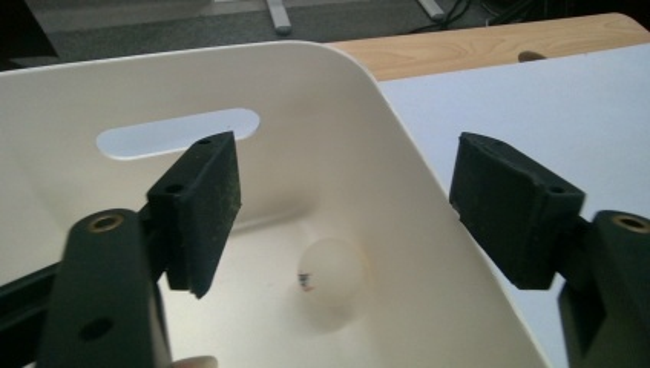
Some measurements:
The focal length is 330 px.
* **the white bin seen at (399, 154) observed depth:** 5.5 inches
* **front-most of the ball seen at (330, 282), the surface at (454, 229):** the surface at (454, 229)
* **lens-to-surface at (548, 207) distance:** 3.0 inches
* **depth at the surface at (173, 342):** 8.3 inches
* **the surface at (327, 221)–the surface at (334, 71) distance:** 4.9 inches
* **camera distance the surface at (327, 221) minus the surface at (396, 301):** 3.0 inches
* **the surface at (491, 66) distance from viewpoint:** 17.5 inches
